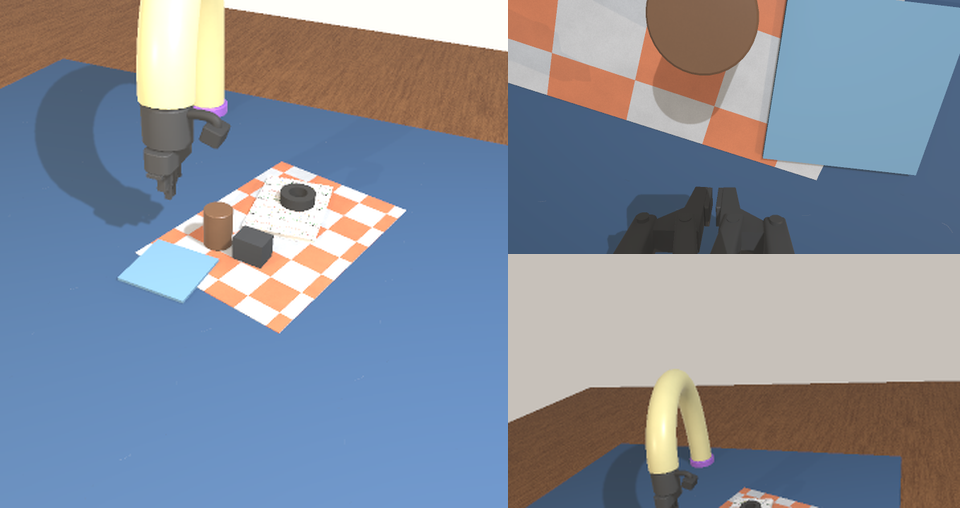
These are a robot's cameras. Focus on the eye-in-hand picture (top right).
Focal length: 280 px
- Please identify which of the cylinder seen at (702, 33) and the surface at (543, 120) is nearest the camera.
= cylinder seen at (702, 33)
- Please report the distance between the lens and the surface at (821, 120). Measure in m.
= 0.178
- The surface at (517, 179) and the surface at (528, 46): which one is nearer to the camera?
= surface at (528, 46)
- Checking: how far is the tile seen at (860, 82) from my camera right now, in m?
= 0.170
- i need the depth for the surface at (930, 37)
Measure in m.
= 0.161
